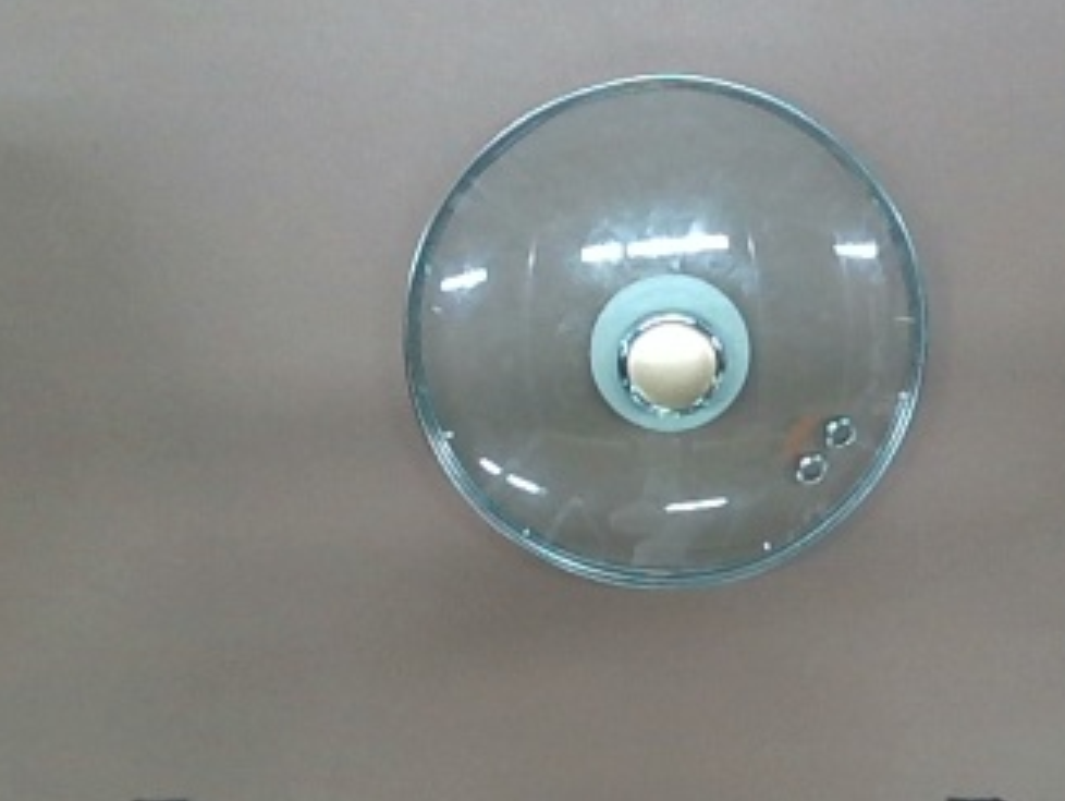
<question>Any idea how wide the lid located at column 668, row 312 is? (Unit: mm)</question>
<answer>238 millimetres</answer>
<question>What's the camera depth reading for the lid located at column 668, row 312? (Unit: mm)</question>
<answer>546 millimetres</answer>
